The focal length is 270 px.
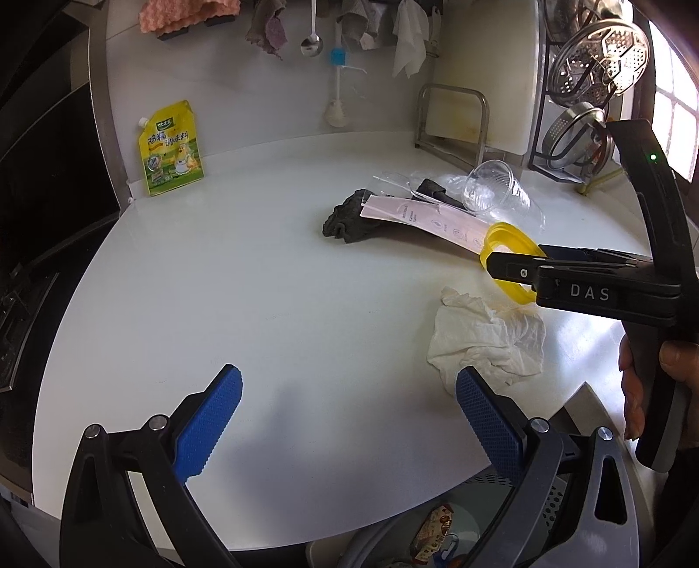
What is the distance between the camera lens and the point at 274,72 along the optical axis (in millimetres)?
371

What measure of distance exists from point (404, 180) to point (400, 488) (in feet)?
1.310

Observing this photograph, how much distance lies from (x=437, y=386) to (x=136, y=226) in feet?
1.511

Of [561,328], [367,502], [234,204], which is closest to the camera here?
[367,502]

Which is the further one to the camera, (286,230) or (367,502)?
(286,230)

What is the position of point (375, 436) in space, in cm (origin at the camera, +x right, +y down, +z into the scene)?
(1.4, 7.9, 13.1)

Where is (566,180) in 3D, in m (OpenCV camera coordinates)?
(0.424, -0.220, 0.361)

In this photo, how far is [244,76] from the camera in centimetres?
35.7

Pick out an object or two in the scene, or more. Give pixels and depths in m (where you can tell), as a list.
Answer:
- tissue [485, 341]: 0.153 m
- bin [441, 529]
- yellow seasoning pouch [171, 149]: 0.381 m
- ring [507, 232]
- cutting board rack [484, 128]: 0.354 m

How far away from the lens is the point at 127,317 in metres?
0.187

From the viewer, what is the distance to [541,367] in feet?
0.507

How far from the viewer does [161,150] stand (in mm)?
370

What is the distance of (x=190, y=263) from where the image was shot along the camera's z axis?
0.242 meters

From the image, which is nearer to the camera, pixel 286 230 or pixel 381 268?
pixel 381 268

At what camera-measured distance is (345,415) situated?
0.141m

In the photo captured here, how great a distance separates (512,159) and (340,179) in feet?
1.134

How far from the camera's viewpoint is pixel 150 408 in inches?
5.16

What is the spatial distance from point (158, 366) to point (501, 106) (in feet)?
1.822
